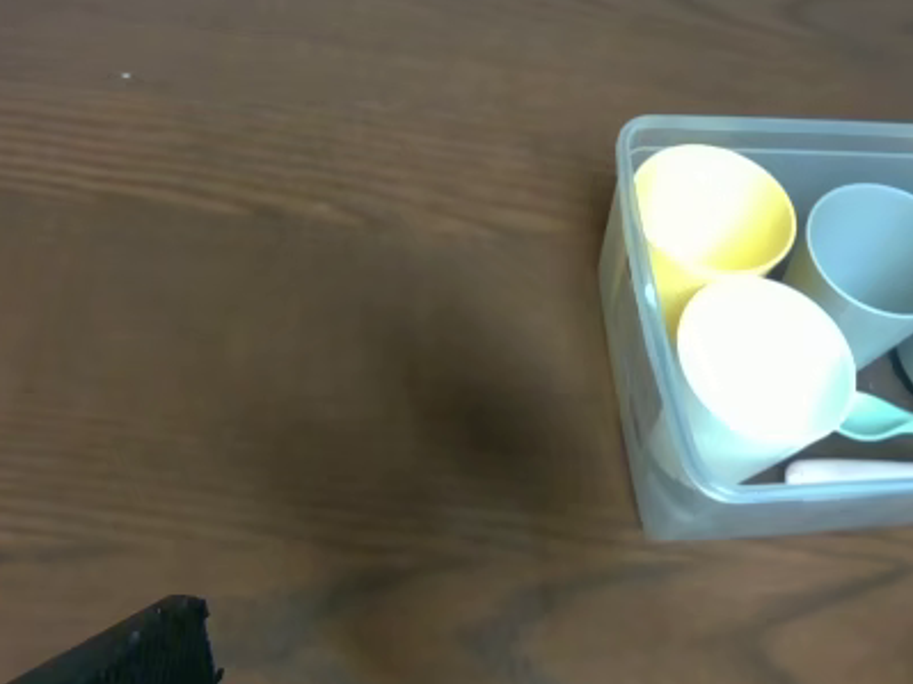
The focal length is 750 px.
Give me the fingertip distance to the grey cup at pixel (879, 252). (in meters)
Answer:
0.329
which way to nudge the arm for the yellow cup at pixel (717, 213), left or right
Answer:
right
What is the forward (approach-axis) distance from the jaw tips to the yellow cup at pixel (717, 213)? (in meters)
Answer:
0.288
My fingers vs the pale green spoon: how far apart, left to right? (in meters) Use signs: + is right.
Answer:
+0.169
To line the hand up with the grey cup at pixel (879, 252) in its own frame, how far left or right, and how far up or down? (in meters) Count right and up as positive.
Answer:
(+0.162, -0.038)
